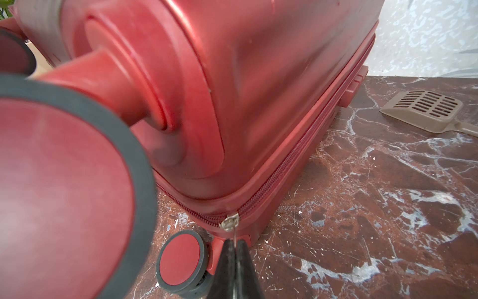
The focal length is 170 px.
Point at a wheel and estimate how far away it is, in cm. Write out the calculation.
Pixel: (183, 277)
Edges: (156, 270), (207, 261)
Span in the image = sqrt((207 - 156)**2 + (270 - 261)**2) = 52 px
Physical span ~ 5.5 cm
Distance = focal length * physical span / span in the image = 170 * 5.5 / 52 = 18.0 cm
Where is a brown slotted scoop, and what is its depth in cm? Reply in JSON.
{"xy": [429, 110], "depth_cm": 29.9}
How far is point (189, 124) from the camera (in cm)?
6.8
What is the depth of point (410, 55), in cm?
40.2
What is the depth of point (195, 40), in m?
0.053
